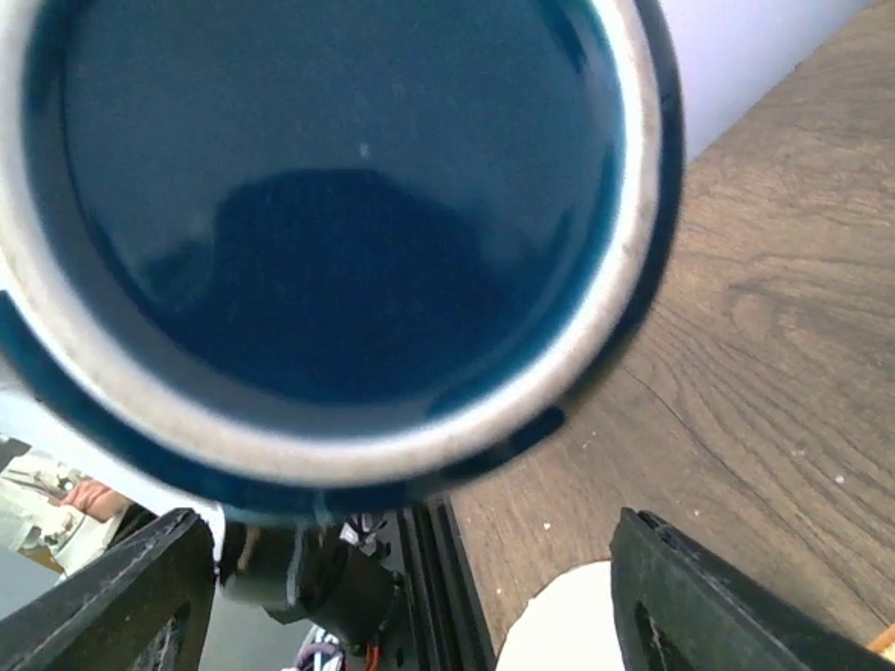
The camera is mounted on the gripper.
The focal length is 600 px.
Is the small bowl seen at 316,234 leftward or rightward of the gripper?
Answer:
left
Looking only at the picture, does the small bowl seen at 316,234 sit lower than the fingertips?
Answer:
no
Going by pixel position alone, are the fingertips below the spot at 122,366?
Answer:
yes
